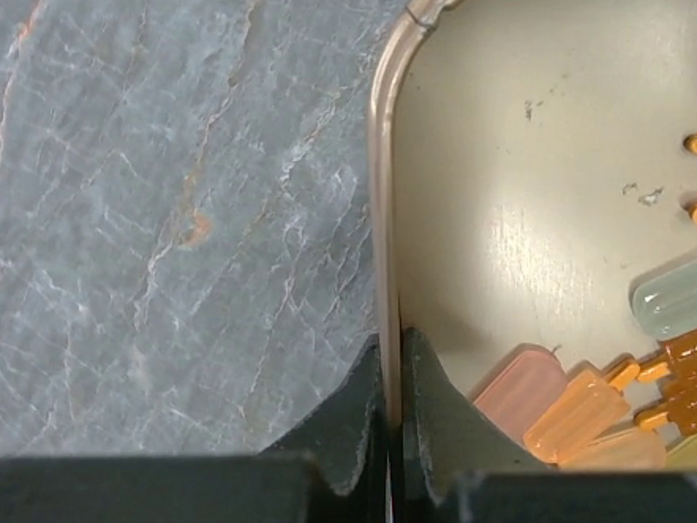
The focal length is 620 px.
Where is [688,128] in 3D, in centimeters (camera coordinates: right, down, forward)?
(8.4, -3.3, 14.7)

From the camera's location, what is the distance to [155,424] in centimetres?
31.2

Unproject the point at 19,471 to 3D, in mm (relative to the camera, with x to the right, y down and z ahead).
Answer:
(-18, 12, 36)

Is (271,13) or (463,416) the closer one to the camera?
(463,416)

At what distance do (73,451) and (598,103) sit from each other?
12.13 inches

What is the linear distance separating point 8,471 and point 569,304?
0.486 ft

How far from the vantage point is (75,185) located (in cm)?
32.9

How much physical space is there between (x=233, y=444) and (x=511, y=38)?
8.88 inches

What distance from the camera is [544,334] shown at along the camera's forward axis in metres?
0.163

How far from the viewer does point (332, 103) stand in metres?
0.270

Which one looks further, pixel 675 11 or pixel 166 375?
pixel 166 375

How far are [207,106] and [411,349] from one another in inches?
8.08

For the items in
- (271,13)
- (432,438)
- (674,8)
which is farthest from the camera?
(271,13)

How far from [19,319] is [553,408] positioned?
0.293 metres

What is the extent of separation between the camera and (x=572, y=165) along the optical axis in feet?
0.500

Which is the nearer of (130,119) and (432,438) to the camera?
(432,438)

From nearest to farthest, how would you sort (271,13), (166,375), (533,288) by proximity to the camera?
1. (533,288)
2. (271,13)
3. (166,375)

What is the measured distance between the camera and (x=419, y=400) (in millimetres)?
100

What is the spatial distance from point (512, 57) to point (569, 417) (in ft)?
0.319

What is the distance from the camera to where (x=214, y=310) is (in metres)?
0.297

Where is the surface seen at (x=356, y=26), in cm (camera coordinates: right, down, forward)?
(0.4, -10.0, 26.5)

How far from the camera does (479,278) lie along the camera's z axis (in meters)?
0.160

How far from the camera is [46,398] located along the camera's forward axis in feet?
1.113
